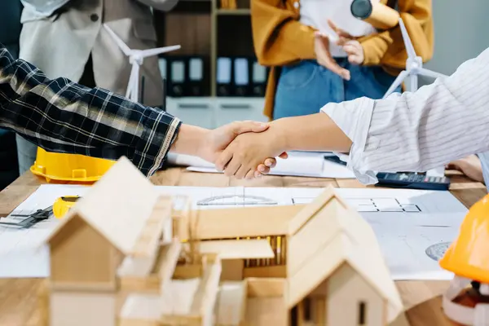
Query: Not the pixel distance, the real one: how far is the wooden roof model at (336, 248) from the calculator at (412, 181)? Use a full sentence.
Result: The distance separating the wooden roof model at (336, 248) and the calculator at (412, 181) is roughly 0.9 metres.
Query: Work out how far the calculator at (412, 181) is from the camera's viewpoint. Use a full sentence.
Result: The calculator at (412, 181) appears at a camera distance of 2.2 metres.
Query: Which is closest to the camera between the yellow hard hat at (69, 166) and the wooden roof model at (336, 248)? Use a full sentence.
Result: Of the yellow hard hat at (69, 166) and the wooden roof model at (336, 248), the camera is closer to the wooden roof model.
